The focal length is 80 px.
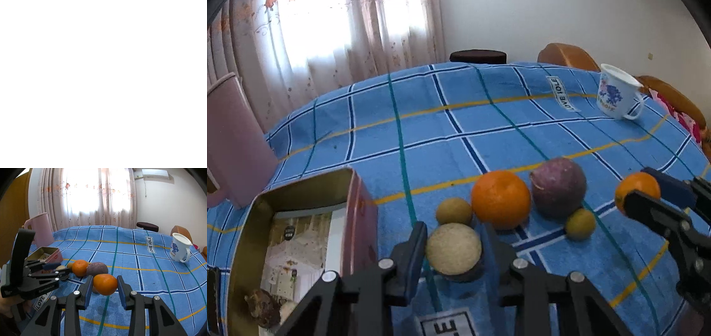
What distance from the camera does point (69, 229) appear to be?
1.485 ft

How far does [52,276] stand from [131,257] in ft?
0.801

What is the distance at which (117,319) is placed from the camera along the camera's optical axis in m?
0.109

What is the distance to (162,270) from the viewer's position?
19.5cm

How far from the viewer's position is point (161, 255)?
268mm

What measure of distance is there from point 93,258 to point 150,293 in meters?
0.206

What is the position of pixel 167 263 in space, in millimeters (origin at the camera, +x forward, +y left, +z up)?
(225, -234, -23)

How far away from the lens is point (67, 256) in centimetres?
29.2

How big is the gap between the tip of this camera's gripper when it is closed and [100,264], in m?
0.055

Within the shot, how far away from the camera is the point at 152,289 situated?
0.150 metres

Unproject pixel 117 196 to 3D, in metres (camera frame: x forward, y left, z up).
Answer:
(1.378, -0.282, 1.337)

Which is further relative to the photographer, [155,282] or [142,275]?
[142,275]

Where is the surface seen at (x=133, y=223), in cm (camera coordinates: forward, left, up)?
(211.3, -86.0, 98.7)

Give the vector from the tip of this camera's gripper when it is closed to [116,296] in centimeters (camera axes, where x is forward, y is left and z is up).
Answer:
(2.3, -2.5, -4.8)

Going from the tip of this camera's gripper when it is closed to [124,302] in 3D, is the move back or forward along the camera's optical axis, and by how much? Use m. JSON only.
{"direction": "back", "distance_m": 0.061}

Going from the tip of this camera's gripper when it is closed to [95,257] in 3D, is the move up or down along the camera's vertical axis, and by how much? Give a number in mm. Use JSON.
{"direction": "up", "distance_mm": 33}

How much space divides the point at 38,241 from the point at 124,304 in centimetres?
54.4

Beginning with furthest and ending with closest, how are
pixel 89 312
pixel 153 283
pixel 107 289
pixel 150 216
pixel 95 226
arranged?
pixel 150 216, pixel 95 226, pixel 153 283, pixel 89 312, pixel 107 289

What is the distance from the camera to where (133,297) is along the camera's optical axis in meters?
0.069

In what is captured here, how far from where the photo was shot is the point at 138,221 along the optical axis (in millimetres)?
2138

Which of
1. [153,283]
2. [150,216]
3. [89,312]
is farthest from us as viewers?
[150,216]

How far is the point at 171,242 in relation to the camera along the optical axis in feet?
0.789

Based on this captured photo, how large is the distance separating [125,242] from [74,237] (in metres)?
0.278

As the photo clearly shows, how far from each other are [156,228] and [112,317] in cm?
202.8

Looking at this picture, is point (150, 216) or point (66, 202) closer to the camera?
point (66, 202)
